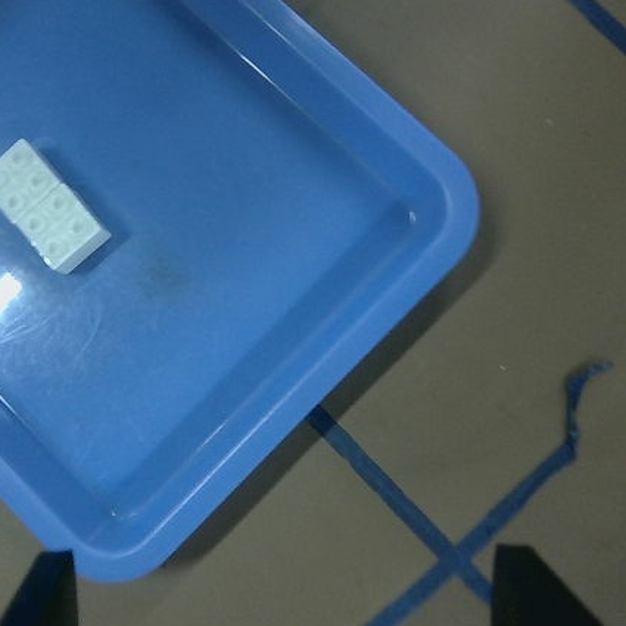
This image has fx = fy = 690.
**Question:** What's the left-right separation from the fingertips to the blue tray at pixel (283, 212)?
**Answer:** right by 0.6 in

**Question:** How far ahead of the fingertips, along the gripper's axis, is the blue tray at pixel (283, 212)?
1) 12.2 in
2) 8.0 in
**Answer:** 2

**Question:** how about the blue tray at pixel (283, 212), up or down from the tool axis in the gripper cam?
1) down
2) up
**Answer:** 2

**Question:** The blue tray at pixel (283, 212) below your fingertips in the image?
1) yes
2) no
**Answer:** 2

